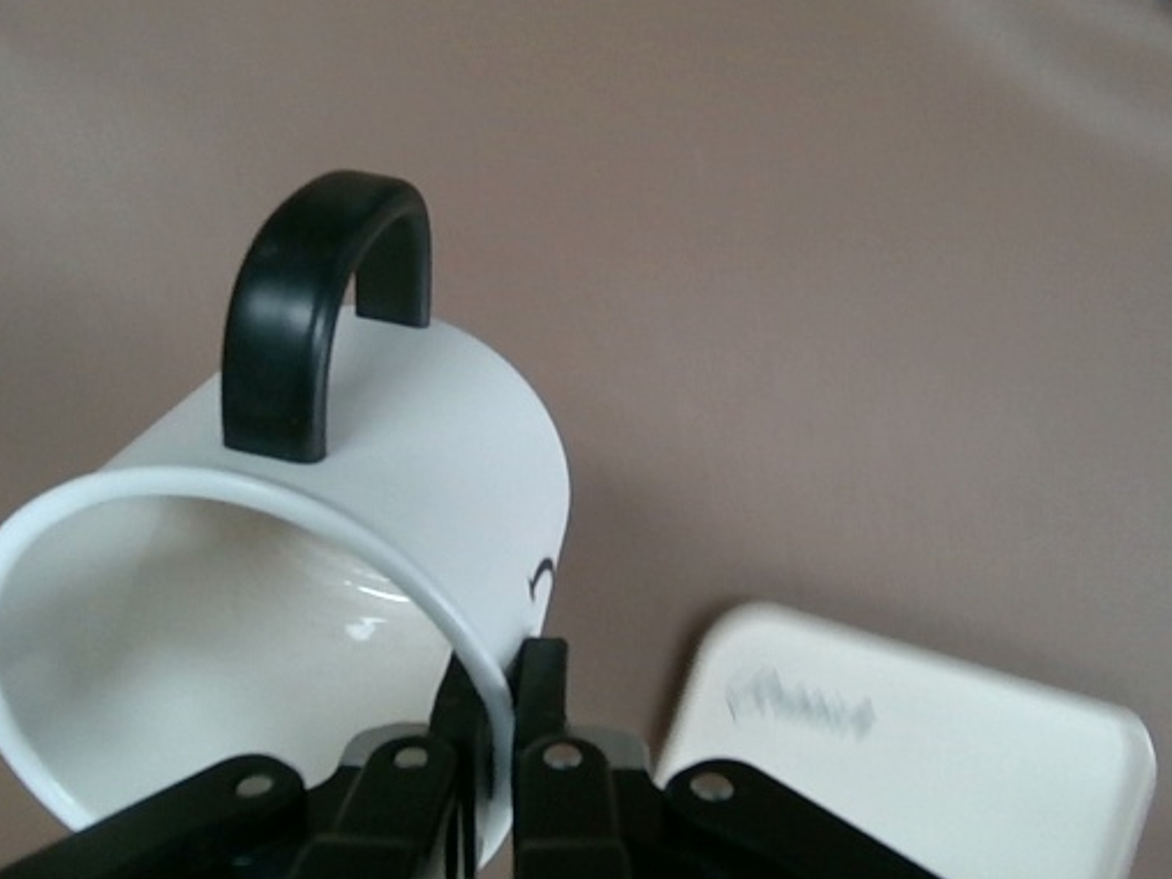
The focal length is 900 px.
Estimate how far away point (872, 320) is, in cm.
49.2
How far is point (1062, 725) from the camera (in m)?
0.53
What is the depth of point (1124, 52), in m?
0.52
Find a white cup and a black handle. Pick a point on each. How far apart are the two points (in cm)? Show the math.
White cup: at (204, 602), depth ≈ 19.0 cm
Black handle: at (350, 223), depth ≈ 13.5 cm
Offset in the image plane ≈ 8.3 cm
Depth offset = 19.0 − 13.5 = 5.5 cm
Total distance = √(offset in the image plane² + depth offset²) = √(8.3² + 5.5²) = 10.0 cm
